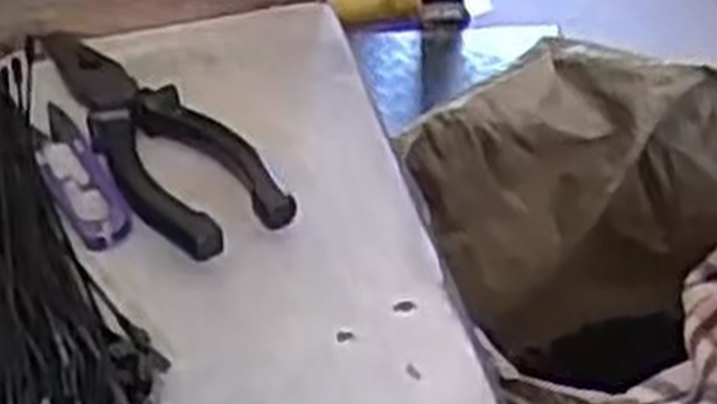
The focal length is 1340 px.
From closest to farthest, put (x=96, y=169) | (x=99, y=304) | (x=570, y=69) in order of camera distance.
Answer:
(x=99, y=304) < (x=96, y=169) < (x=570, y=69)

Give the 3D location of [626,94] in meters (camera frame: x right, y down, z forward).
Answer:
(0.164, -0.066, 0.828)

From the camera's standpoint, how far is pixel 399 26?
1.91 m

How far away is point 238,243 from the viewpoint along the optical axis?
0.47 m

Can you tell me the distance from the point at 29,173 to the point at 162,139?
0.182 ft

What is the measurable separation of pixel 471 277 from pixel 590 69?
17.5cm

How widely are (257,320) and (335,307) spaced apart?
2.6 cm

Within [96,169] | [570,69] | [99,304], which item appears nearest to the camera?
[99,304]

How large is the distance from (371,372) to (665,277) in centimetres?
60.6

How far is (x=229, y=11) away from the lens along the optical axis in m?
0.61

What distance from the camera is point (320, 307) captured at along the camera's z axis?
45.2 centimetres

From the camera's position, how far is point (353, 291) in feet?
1.49

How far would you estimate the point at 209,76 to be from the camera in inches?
22.52

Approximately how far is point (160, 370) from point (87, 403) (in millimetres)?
37

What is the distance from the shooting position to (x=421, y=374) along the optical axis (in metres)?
0.42

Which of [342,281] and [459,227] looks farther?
[459,227]

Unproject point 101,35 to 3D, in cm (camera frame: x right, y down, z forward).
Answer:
(-11.7, -7.6, 60.4)

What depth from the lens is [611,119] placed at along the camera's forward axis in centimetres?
84.2

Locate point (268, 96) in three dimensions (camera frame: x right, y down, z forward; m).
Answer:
(-0.037, -0.044, 0.552)

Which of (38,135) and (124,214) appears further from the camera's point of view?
(38,135)

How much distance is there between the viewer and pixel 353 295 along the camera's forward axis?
17.89 inches

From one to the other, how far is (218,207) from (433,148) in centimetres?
35.0

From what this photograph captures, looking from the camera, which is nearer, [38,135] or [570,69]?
[38,135]
